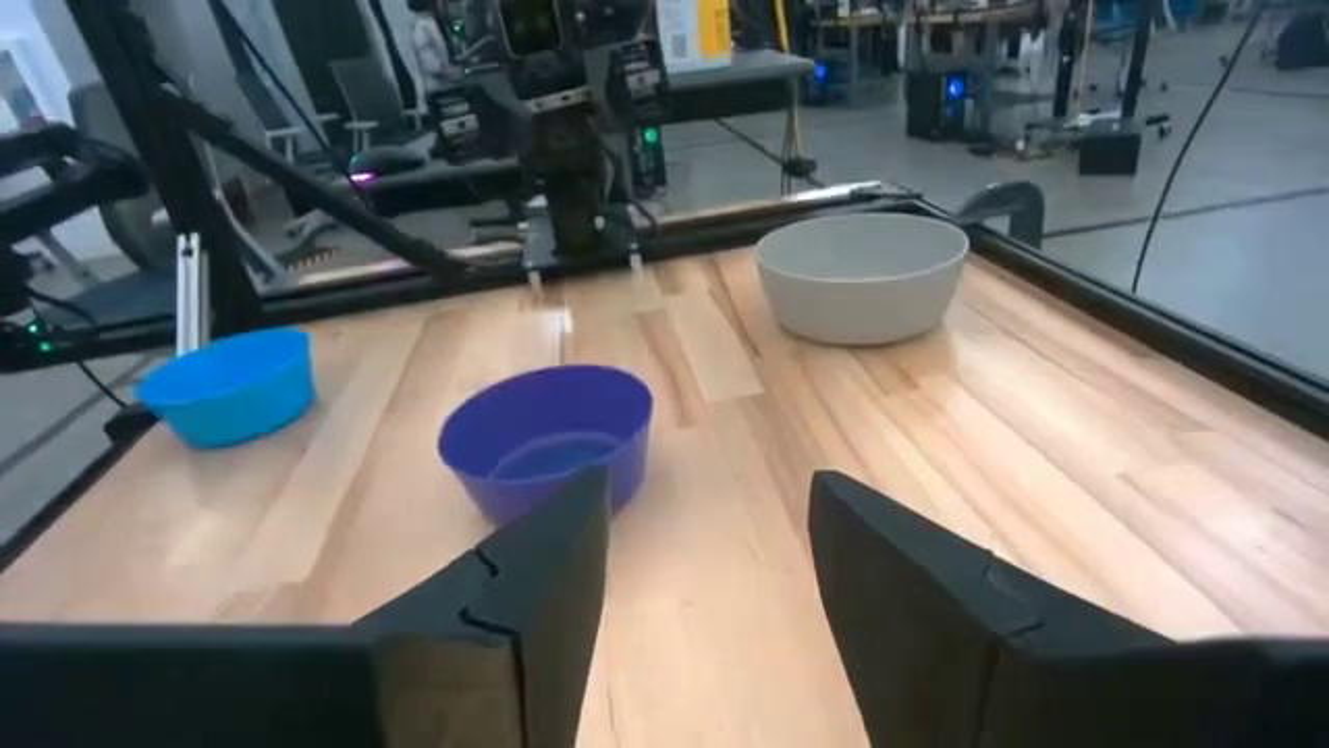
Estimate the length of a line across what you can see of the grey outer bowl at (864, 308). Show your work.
Actual span ≈ 13.6 cm
Opposite edges: (761, 279), (958, 279)
Apparent span = 958 - 761 = 197 px
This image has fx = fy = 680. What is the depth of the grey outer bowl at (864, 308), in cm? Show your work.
Distance = focal length · actual span / apparent span = 680 · 13.6 / 197 = 46.9 cm
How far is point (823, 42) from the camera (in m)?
5.35
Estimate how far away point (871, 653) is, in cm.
8.4
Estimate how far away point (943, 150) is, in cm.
454.7
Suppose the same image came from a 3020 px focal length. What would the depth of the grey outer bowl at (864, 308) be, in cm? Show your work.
Distance = focal length · actual span / apparent span = 3020 · 13.6 / 197 = 208.5 cm
